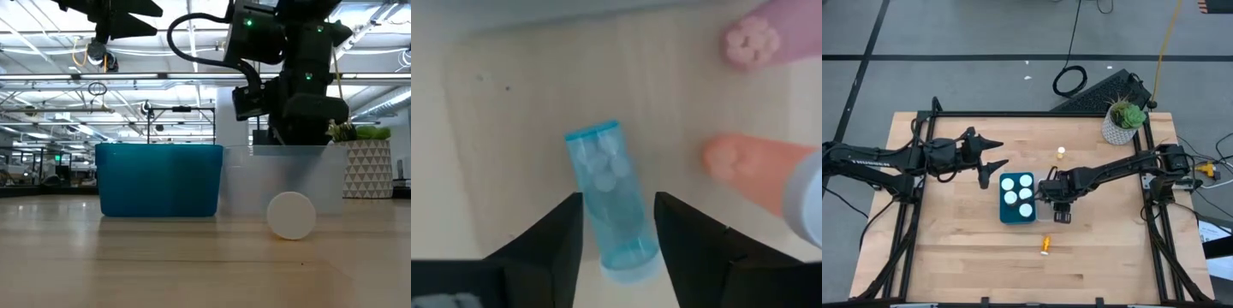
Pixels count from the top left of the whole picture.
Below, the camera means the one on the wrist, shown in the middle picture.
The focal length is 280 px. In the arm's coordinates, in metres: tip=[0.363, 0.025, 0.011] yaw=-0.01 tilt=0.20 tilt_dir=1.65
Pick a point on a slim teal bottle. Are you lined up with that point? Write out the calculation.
Slim teal bottle: at (607, 197)
Spot straight below the gripper: (616, 195)
Gap right in the image ≈ -0.004 m
Gap up in the image ≈ 0.000 m
Image right, in the arm's axes = (cos(yaw), sin(yaw)) = (cos(-0.01), sin(-0.01)) = (1.000, -0.010)
Image up, in the arm's axes = (-sin(yaw), cos(yaw)) = (0.010, 1.000)
Move = gap right · image right + gap up · image up = -0.004 · (1.000, -0.010) + 0.000 · (0.010, 1.000) = (-0.004, 0.000) m
Target = tip + move = (0.363, 0.025) + (-0.004, 0.000) = (0.359, 0.025) m
Length of the move = √((-0.004)² + 0.000²) = 0.004 m
Lined up (within 0.02 m)? 0.004 < 0.02, so yes
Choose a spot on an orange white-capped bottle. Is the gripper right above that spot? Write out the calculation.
Orange white-capped bottle: at (761, 175)
Spot straight below the gripper: (616, 195)
Gap right in the image ≈ 0.040 m
Gap up in the image ≈ 0.017 m
Image right, in the arm's axes = (cos(yaw), sin(yaw)) = (cos(-0.01), sin(-0.01)) = (1.000, -0.010)
Image up, in the arm's axes = (-sin(yaw), cos(yaw)) = (0.010, 1.000)
Move = gap right · image right + gap up · image up = 0.040 · (1.000, -0.010) + 0.017 · (0.010, 1.000) = (0.040, 0.017) m
Target = tip + move = (0.363, 0.025) + (0.040, 0.017) = (0.403, 0.042) m
Length of the move = √(0.040² + 0.017²) = 0.043 m
Lined up (within 0.02 m)? 0.043 ≥ 0.02, so no
